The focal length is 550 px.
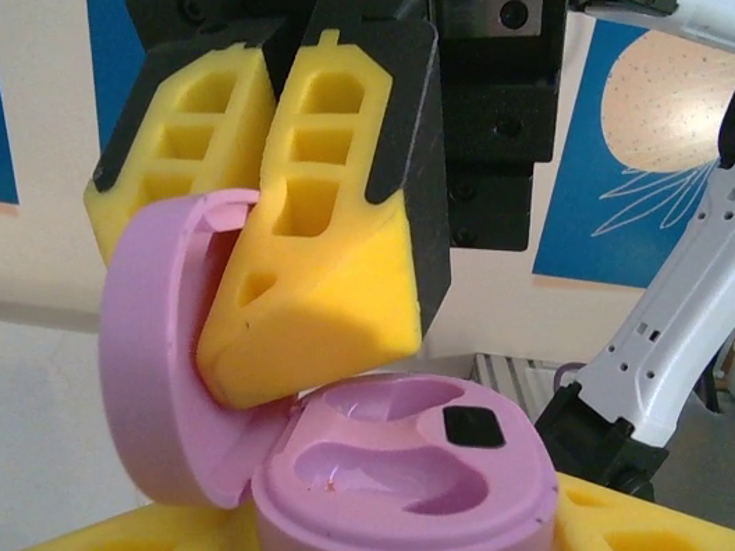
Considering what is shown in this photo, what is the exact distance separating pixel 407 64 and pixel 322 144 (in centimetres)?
2.0

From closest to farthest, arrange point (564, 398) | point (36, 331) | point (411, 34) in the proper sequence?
point (411, 34)
point (564, 398)
point (36, 331)

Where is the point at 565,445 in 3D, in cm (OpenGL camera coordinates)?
(14.3, -12.3, -38.5)

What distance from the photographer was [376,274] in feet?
0.266

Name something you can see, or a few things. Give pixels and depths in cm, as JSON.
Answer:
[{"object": "pink oval plastic charging case", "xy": [402, 508], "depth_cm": 6.4}]

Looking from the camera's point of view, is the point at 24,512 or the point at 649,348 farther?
the point at 24,512

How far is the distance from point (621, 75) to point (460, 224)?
0.552m

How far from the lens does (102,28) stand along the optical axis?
0.615 m

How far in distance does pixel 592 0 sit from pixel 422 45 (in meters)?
0.143

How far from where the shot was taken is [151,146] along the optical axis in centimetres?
9.7

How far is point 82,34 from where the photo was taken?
2.028ft

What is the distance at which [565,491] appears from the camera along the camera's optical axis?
0.077m

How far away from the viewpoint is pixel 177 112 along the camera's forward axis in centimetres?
10.1

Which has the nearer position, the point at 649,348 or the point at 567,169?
the point at 649,348

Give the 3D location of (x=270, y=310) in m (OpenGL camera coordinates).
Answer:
(-0.013, -0.005, -0.075)

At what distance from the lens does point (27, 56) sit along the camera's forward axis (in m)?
0.631

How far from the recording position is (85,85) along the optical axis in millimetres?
640

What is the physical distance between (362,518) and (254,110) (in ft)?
0.239
